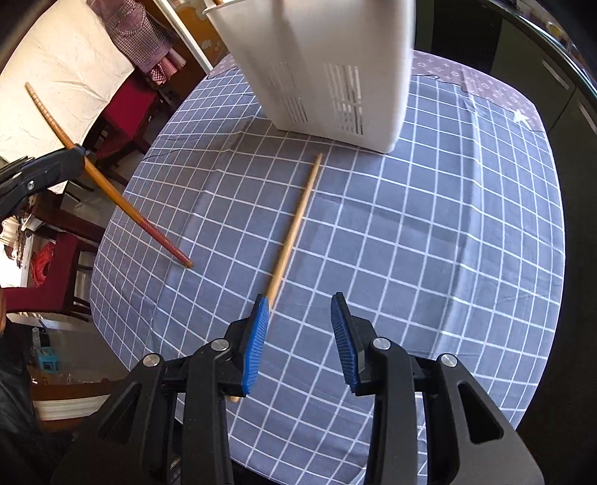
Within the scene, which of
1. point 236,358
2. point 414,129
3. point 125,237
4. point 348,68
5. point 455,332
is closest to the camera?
point 236,358

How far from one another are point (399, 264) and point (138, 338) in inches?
11.36

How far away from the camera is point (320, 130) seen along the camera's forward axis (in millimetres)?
200

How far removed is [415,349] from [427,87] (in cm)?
28.9

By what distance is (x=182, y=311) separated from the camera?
204mm

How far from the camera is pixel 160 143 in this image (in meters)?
0.295

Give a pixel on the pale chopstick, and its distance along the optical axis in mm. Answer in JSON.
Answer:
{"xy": [295, 228], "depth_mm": 190}

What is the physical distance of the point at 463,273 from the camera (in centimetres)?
14.8

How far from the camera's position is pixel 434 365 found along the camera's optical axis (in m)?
0.064

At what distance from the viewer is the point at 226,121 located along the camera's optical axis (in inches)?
10.30

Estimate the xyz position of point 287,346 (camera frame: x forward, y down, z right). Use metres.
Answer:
(0.171, 0.080, -0.007)

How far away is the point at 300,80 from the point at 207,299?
0.204m

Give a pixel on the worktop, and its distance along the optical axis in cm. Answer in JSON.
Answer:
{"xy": [429, 243], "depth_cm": 16.2}

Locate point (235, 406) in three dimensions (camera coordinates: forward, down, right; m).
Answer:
(0.166, 0.145, -0.055)

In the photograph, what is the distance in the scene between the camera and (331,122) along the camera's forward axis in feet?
0.594

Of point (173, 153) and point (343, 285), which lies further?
point (173, 153)

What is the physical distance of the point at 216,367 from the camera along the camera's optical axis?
6.8 cm

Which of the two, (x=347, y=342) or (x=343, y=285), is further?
(x=343, y=285)

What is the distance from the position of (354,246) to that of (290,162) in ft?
0.340
